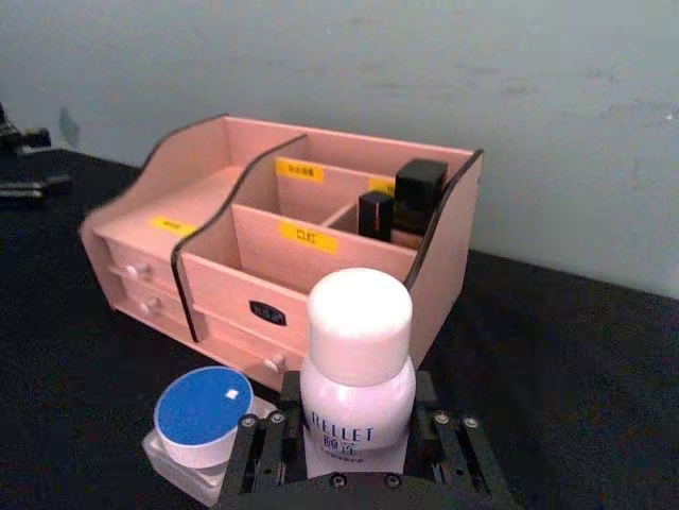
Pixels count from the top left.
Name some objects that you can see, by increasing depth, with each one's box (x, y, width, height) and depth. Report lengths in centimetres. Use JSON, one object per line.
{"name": "clear plastic tray", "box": [142, 396, 134, 111], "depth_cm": 22.4}
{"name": "round blue-lidded jar", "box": [154, 367, 100, 102], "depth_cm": 22.6}
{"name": "pink wooden organizer box", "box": [81, 116, 402, 273], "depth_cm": 33.4}

